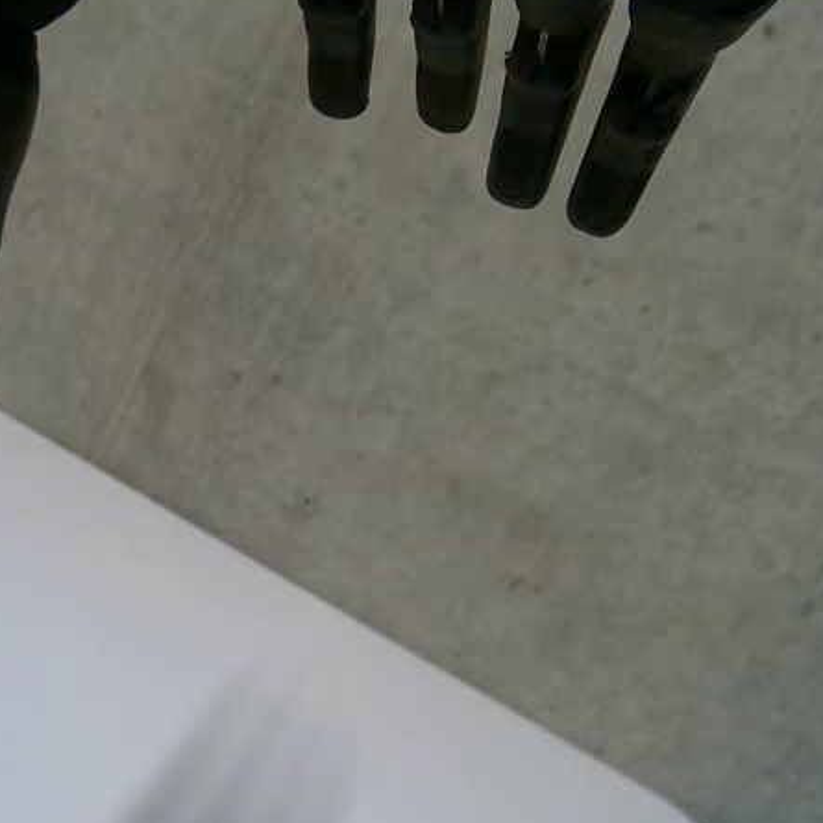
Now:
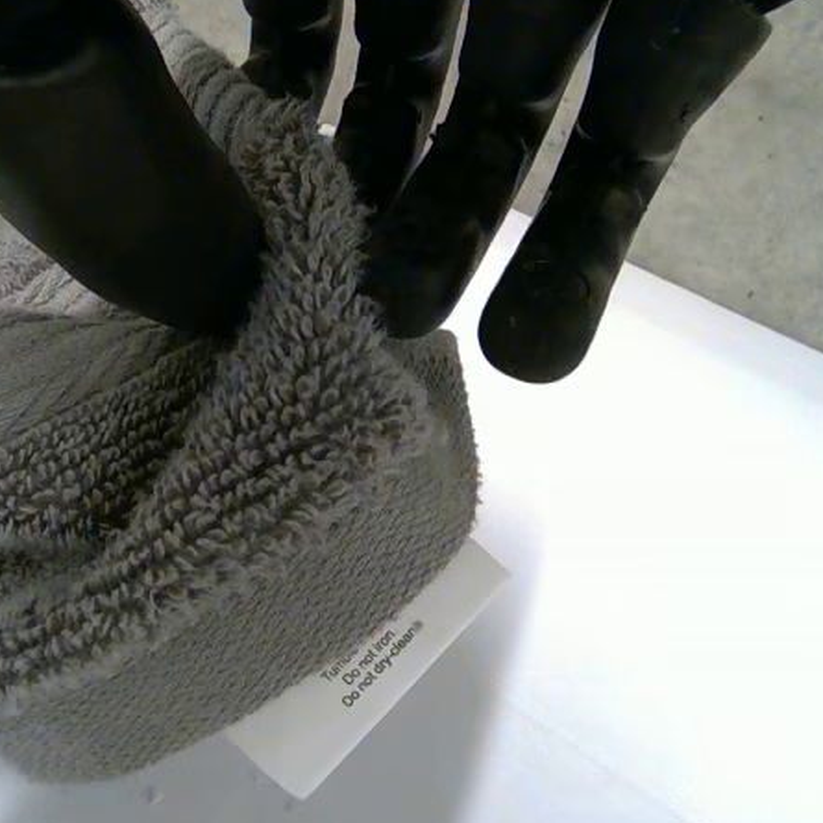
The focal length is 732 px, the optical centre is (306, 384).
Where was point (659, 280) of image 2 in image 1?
[378, 643]
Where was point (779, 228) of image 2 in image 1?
[474, 600]
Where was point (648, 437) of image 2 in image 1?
out of view
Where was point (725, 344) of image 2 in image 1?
[427, 725]
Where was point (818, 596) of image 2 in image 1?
out of view
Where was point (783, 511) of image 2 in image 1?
out of view
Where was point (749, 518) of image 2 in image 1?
out of view
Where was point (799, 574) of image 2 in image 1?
out of view
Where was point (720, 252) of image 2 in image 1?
[429, 616]
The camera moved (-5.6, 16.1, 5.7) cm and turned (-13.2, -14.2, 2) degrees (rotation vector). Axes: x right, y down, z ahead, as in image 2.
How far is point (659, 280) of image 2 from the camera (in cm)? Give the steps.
In image 1: (378, 643)
Lens distortion: small
Corrected for the turn = (378, 643) rotated by (13.2, 14.2, -2) degrees = (568, 467)
Parallax in y = 467 - 280 = 187 px
Pixels from centre = 467 - 384 = 83 px
Depth = (focal length * move down - pixels from centre * move ahead) / parallax = (732 * 16.1 - 83 * 5.7) / 187 = (11785.2 - 473.1) / 187 = 11312.1 / 187 = 60.5 cm
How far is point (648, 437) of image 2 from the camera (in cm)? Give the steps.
In image 1: out of view, so can't triangulate
Estimated depth ≈ 41.1 cm
